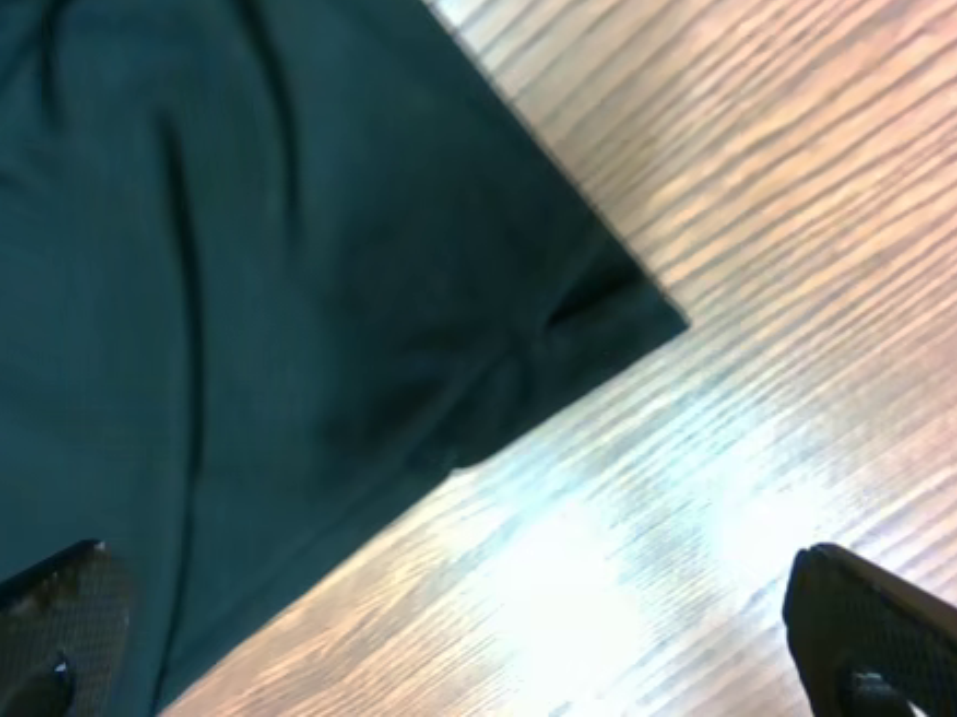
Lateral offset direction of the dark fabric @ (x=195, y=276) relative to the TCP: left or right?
left
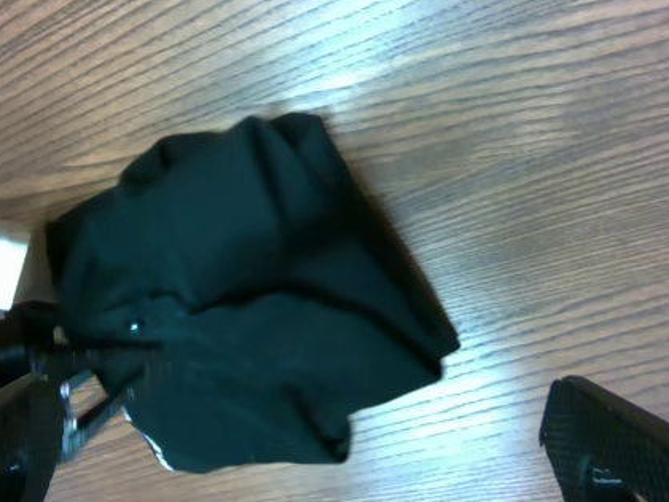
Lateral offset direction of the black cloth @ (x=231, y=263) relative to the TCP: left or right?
left
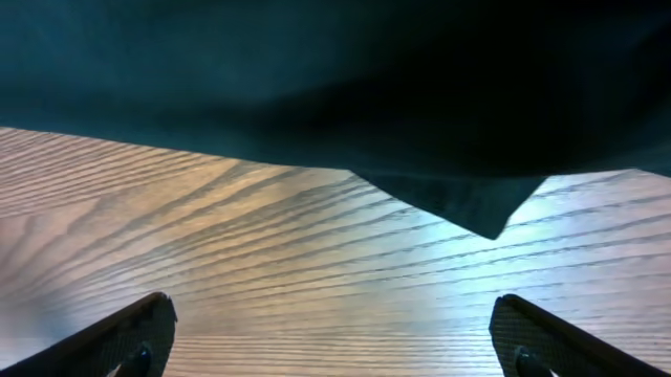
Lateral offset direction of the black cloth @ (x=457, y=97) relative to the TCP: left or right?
right
